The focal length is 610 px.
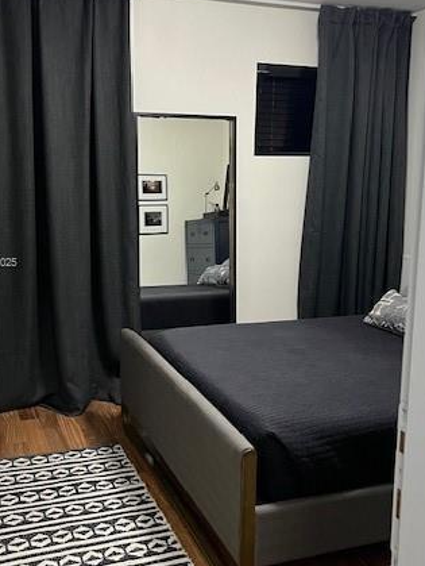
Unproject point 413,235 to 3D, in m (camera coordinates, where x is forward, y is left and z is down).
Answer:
(0.89, -0.29, -0.07)

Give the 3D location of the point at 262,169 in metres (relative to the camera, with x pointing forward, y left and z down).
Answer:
(4.11, -0.33, -0.76)

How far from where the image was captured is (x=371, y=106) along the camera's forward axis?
4.17 meters

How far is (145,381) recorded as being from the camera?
301cm

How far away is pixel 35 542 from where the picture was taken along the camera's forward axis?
94.9 inches

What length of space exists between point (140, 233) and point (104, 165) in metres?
0.49

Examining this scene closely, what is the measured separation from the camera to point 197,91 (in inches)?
151

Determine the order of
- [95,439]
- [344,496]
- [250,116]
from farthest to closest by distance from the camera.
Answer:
1. [250,116]
2. [95,439]
3. [344,496]

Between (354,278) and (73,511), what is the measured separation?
2.53 meters

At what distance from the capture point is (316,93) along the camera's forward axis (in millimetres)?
4062

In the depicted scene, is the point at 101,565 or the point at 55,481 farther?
the point at 55,481

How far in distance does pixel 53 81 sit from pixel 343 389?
2.31 m

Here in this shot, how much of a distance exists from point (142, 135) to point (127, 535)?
232cm

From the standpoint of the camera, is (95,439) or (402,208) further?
(402,208)

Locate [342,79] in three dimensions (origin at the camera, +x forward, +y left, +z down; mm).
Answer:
(4093, -864, -1364)

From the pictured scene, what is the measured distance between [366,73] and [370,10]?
407mm

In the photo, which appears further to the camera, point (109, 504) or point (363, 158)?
point (363, 158)

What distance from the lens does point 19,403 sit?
144 inches

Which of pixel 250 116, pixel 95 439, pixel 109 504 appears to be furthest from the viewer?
pixel 250 116

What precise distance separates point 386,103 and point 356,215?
31.2 inches

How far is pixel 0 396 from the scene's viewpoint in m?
3.59

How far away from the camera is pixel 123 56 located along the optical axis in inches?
140

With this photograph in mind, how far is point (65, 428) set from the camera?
346 cm
